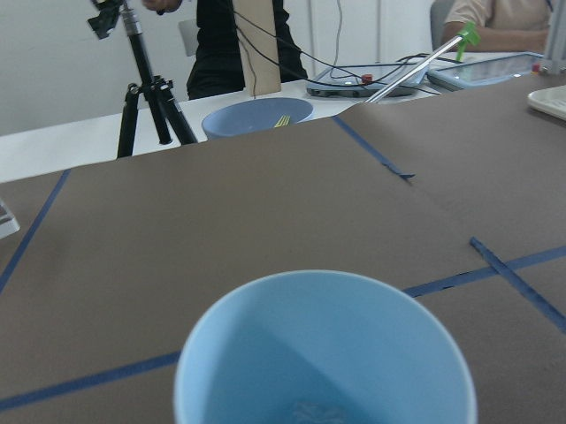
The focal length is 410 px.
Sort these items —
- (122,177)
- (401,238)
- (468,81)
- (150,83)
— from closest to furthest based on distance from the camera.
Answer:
(401,238) < (122,177) < (150,83) < (468,81)

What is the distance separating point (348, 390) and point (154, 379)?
131mm

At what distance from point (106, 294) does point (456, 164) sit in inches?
14.89

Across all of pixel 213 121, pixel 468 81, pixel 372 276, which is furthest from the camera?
pixel 468 81

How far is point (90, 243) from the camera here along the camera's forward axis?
41.3 cm

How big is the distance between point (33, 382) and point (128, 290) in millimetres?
93

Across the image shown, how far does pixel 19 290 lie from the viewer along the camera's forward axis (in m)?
0.36

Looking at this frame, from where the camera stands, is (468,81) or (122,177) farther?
(468,81)

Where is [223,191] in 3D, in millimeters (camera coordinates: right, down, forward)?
(-69, -27, 472)

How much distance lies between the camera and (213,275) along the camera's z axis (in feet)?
1.13

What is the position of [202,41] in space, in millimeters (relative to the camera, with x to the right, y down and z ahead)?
(-295, -630, 1492)

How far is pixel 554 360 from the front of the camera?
0.24 meters

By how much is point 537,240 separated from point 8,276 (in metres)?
0.46

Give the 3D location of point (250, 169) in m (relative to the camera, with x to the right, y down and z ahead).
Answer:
(-0.041, -0.057, 0.514)

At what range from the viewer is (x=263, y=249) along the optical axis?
36.7 centimetres

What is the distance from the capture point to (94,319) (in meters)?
0.32

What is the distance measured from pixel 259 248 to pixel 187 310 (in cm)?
8.7

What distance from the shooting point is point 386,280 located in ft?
1.02

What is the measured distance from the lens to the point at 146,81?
617 mm

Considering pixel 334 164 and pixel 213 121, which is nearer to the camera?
pixel 334 164

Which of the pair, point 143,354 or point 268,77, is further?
point 268,77

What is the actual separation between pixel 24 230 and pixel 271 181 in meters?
0.28

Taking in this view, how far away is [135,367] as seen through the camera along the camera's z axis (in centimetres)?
27.2
